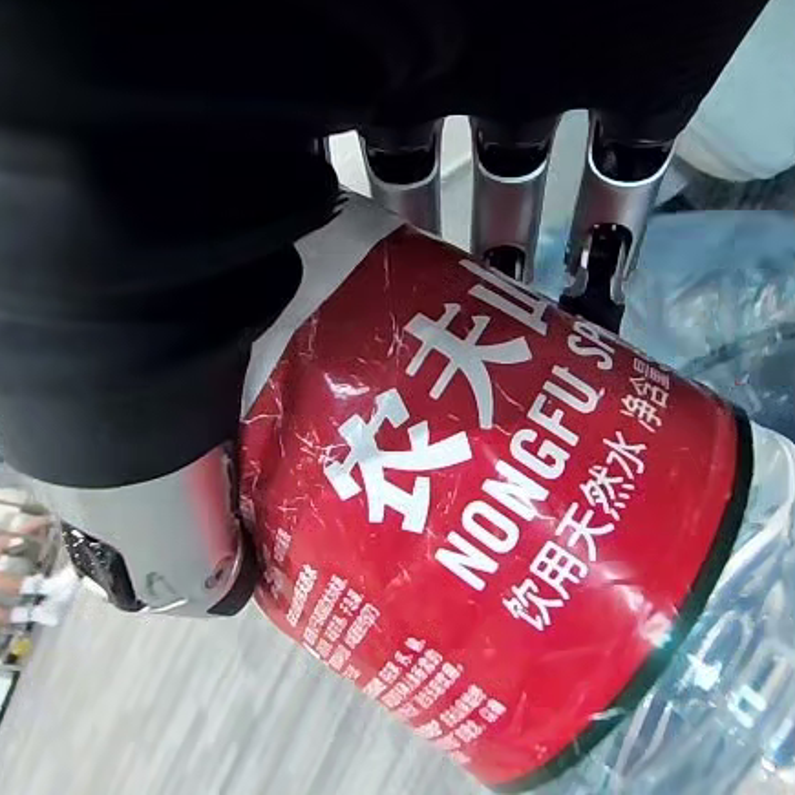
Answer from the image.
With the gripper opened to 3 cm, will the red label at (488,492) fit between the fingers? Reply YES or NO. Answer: NO
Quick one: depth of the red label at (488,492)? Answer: ~7.4 cm
